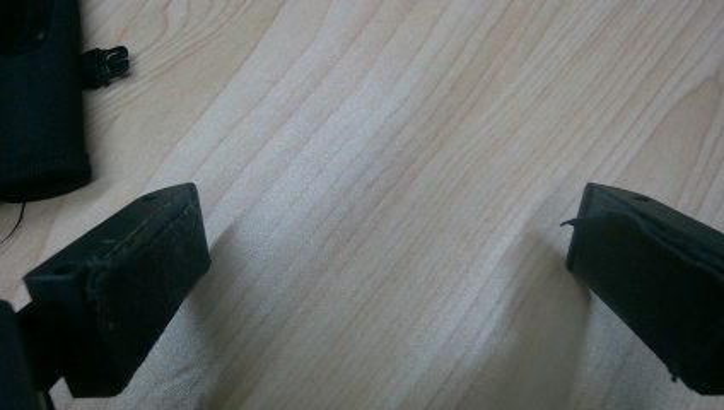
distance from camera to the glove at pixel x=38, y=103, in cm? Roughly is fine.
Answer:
10 centimeters.
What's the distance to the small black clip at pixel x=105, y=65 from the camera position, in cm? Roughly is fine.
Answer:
11 centimeters.
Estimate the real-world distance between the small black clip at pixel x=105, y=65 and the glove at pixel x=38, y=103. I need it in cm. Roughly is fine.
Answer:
2 centimeters.
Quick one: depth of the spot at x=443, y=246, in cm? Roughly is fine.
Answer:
10 centimeters.
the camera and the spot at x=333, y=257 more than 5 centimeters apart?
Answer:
Yes.
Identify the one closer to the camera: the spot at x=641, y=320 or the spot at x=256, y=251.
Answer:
The spot at x=641, y=320.
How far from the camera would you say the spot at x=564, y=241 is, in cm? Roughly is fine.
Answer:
10 centimeters.
